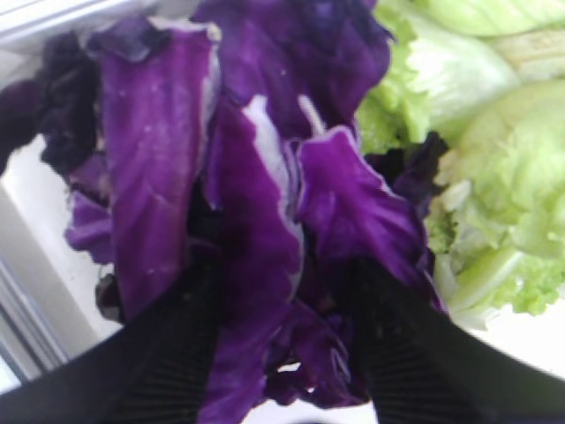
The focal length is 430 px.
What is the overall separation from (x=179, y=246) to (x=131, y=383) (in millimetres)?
44

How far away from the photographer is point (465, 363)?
2.69 inches

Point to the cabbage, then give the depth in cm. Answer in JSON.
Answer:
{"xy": [257, 266], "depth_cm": 11.3}

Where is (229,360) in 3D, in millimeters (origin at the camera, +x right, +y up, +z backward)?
(-15, -47, -121)

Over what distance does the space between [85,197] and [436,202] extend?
0.078m

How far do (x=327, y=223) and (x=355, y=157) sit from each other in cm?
1.8

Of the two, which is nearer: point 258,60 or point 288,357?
point 258,60

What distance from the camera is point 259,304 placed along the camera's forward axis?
0.118m

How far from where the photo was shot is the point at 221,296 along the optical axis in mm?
117

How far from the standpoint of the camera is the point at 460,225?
0.127m

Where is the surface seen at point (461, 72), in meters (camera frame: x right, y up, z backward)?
(0.043, 0.029, -0.106)

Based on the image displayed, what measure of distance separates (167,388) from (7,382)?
0.113 metres

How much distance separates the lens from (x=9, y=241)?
129mm

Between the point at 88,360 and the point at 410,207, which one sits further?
the point at 410,207

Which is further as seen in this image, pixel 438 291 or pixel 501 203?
pixel 438 291

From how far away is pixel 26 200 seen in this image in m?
0.127

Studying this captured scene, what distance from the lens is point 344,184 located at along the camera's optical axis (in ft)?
0.353

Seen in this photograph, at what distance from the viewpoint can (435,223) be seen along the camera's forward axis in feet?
0.431
